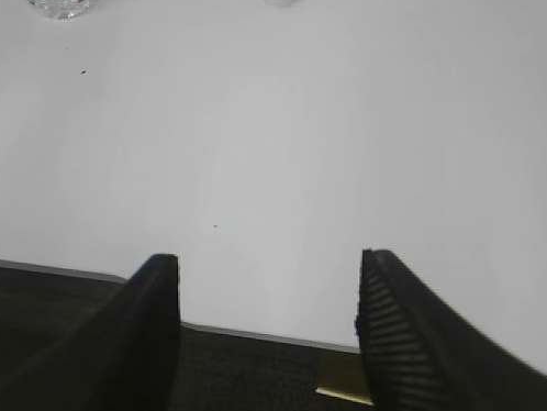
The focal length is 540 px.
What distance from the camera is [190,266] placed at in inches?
14.66

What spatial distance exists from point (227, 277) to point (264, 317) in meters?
0.037

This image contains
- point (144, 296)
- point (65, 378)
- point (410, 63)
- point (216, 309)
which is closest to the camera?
point (65, 378)

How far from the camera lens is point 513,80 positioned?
1.442 feet

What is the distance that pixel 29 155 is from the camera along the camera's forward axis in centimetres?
41.2

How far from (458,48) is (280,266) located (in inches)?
9.74

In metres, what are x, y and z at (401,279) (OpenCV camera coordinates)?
(0.024, 0.014, 0.102)

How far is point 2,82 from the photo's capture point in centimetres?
44.3

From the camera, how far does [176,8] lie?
47.8 cm

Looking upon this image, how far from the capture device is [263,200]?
1.292 ft

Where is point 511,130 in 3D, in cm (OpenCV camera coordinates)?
(18.5, -5.9, 41.9)

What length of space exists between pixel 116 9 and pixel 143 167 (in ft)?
0.553

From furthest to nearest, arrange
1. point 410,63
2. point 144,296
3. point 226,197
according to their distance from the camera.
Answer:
1. point 410,63
2. point 226,197
3. point 144,296

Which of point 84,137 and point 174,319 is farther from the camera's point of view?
point 84,137

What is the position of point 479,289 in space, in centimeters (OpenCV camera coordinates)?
(13.7, 5.6, 36.4)

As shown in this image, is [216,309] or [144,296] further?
[216,309]

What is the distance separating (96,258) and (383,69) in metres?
0.271

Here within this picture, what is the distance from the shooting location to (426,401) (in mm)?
79

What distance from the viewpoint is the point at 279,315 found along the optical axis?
35.7cm

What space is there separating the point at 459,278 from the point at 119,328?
31.9 centimetres

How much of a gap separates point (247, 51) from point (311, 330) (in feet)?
0.792

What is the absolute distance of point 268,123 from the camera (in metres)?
0.424

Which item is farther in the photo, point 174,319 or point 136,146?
point 136,146
